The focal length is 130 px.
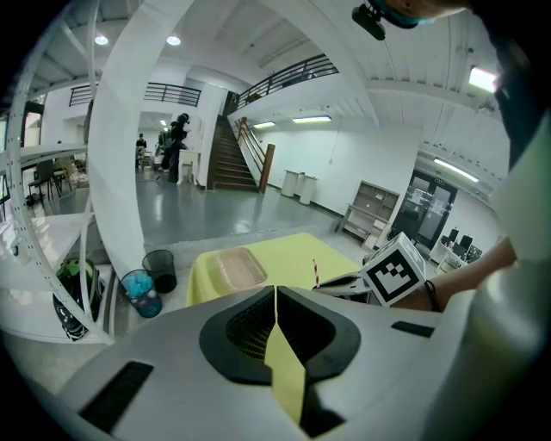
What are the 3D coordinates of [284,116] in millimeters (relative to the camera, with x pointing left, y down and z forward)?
(-327, -3681, 3787)

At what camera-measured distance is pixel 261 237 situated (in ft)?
5.132

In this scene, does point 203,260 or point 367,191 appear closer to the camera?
point 203,260

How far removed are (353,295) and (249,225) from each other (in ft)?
5.008

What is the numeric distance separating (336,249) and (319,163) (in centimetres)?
252.6

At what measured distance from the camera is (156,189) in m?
1.975

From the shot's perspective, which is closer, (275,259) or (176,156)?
(275,259)

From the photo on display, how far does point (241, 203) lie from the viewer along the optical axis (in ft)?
7.643

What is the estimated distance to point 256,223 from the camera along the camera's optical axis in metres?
1.735

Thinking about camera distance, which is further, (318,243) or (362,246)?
(362,246)

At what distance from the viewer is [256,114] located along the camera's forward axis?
3.785 m

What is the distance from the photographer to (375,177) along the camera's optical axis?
242.5 centimetres

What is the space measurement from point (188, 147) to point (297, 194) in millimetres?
3470

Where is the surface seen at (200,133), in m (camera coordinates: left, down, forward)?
(1.879, -2.258, 2.635)

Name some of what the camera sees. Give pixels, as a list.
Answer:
- straw (317,279)

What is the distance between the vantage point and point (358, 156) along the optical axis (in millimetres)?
2633

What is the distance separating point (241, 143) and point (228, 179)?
2.258 metres

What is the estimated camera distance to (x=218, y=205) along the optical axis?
1994 mm
